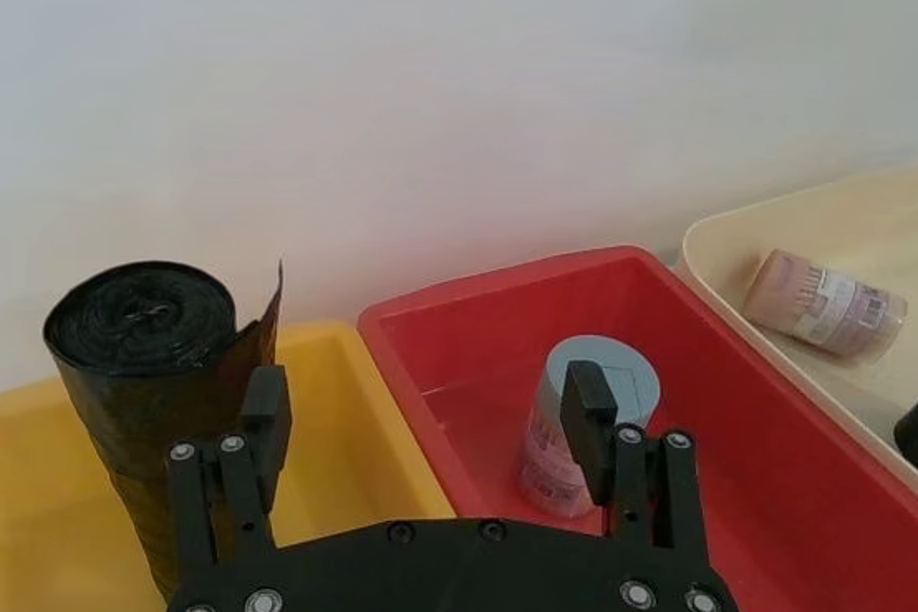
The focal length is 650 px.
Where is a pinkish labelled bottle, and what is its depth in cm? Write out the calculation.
Pixel: (826, 304)
Edges: (755, 282), (895, 337)
Apparent size = sqrt((895 - 755)^2 + (337 - 282)^2) = 150 px
Real size: about 9.7 cm
Distance from the camera = focal length * real size / apparent size = 650 * 9.7 / 150 = 42.0 cm
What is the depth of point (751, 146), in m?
0.442
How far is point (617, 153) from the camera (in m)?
0.393
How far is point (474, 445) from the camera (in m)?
0.362
